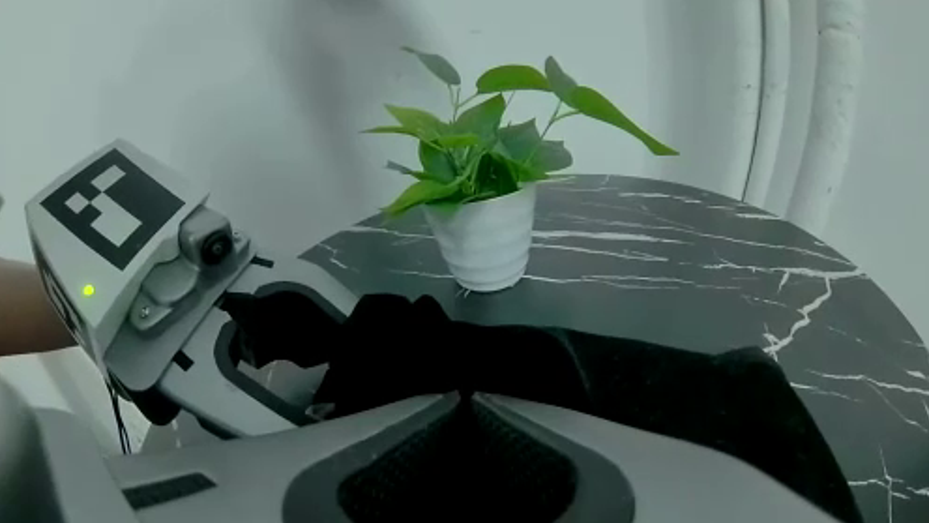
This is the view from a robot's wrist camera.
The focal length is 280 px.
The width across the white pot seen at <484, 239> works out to 7.9 cm.
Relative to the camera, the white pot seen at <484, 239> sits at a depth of 22.6 cm.
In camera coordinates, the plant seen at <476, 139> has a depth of 18.4 cm.
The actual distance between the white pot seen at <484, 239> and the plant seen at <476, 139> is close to 7.8 cm.
